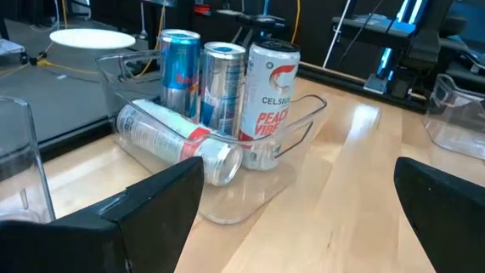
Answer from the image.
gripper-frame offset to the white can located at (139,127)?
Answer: 16.4 centimeters left, 6.3 centimeters down, 21.0 centimeters forward.
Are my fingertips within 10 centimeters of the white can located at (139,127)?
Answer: Nope.
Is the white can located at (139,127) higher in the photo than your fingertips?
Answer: Yep.
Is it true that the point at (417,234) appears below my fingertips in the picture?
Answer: Yep.
